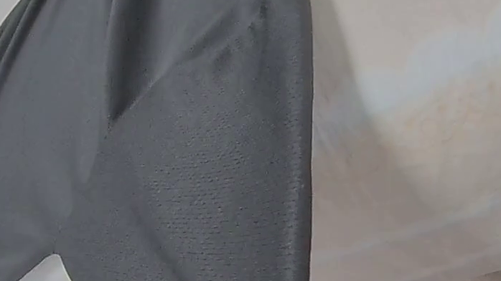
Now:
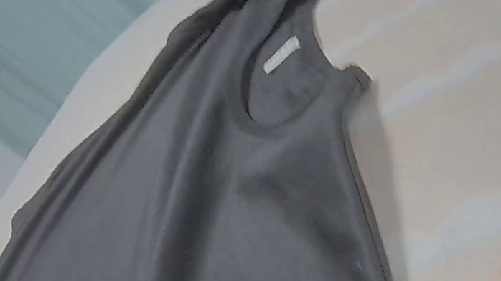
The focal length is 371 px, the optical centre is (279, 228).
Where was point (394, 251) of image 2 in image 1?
out of view
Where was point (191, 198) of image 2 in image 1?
out of view
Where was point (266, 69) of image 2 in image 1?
out of view
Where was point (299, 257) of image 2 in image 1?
out of view
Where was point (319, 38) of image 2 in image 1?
out of view
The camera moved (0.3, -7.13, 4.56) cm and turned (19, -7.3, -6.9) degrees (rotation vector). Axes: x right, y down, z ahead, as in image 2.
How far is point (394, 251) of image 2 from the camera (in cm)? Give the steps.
Same point in image 1: out of view, so can't triangulate
Depth by eye ~ 12.0 cm
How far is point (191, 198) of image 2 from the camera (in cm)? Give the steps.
Same point in image 1: out of view, so can't triangulate
Depth by eye ~ 20.2 cm
